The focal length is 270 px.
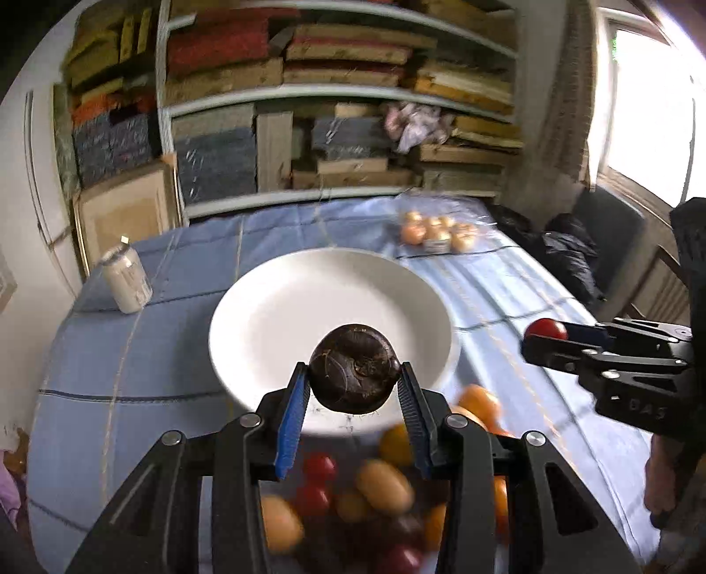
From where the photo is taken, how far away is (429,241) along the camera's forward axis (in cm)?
43.2

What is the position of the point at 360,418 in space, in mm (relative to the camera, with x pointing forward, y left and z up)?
(201, -5, -93)

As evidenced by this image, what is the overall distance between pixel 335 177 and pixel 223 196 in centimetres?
55.5

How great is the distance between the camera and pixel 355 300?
0.340m

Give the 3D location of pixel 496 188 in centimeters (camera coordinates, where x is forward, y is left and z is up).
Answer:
(141.7, -87.6, 69.3)

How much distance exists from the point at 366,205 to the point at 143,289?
46.9 cm

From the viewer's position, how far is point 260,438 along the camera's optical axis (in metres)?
0.070

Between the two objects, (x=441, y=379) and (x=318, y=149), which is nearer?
(x=441, y=379)

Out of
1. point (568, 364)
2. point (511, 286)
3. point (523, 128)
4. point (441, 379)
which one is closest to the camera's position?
point (568, 364)

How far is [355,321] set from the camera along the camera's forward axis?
0.314 m

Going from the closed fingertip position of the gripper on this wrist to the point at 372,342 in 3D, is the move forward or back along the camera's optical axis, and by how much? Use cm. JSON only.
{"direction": "back", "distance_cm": 1.8}

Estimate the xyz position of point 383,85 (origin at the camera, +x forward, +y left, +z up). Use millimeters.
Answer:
(963, -134, 995)

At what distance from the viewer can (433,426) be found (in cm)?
7.5

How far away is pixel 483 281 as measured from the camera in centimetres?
39.4

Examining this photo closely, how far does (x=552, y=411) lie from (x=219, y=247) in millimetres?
550

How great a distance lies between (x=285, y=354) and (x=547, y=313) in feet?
1.240

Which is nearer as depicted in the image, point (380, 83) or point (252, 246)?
point (252, 246)

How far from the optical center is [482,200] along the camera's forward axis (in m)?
1.461

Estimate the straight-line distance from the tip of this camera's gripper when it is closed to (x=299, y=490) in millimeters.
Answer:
112

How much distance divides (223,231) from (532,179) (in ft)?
5.341

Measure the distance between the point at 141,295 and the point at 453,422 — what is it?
1.358ft

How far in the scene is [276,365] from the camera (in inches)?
10.32

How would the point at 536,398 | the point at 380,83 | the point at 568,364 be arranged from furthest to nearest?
the point at 380,83, the point at 536,398, the point at 568,364

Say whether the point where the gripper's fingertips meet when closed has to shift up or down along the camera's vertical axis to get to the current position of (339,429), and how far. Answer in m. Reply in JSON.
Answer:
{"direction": "down", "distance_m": 0.061}

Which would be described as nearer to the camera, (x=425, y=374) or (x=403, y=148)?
(x=425, y=374)

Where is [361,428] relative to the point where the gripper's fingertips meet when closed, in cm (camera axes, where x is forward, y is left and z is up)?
(5.6, -0.5, -6.0)

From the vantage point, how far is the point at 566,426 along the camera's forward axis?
208mm
